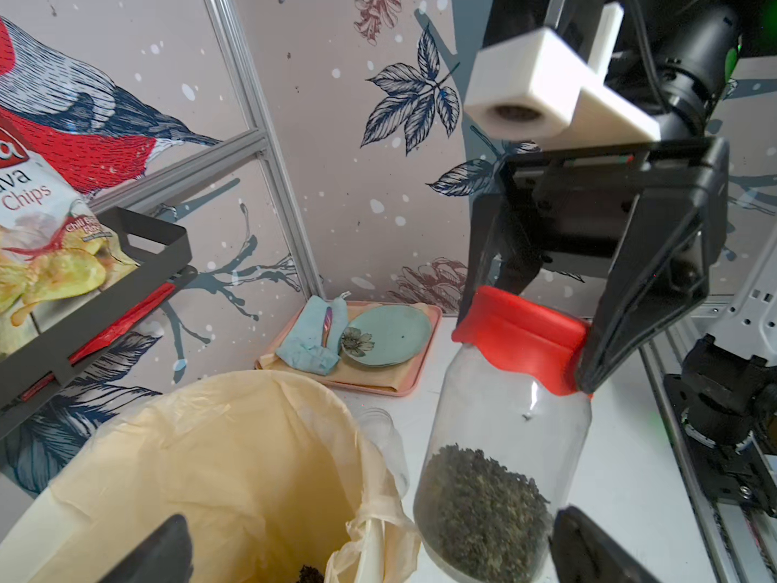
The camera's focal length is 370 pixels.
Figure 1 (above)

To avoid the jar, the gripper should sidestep left.
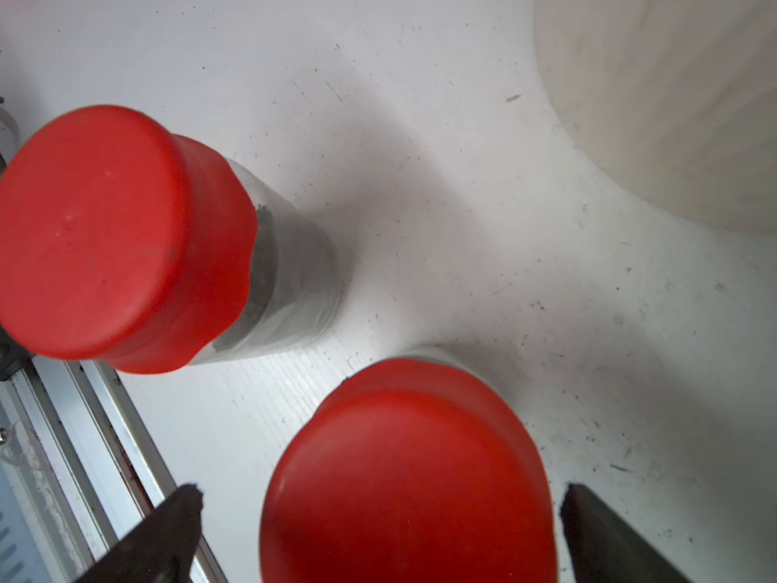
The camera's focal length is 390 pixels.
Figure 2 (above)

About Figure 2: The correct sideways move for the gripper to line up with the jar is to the left.
